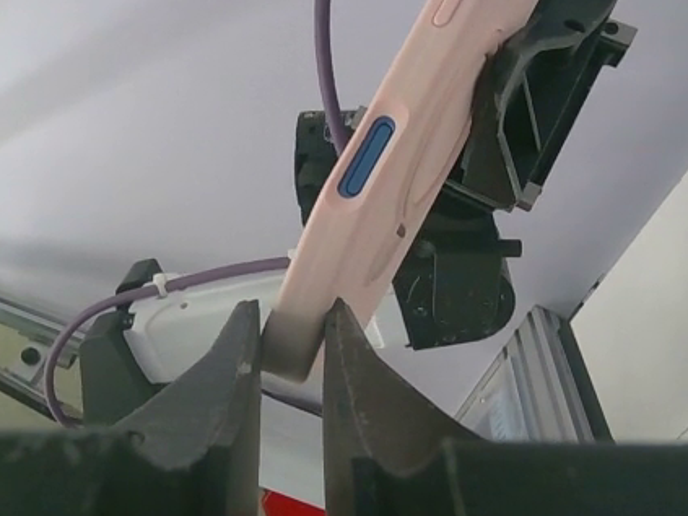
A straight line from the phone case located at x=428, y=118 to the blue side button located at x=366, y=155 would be 0.022 metres long.
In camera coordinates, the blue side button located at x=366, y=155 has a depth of 0.141 metres.
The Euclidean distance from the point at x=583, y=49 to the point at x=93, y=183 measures 0.630 metres.
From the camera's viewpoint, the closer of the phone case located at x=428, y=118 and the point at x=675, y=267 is the phone case located at x=428, y=118.
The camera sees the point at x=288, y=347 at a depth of 0.138 metres.
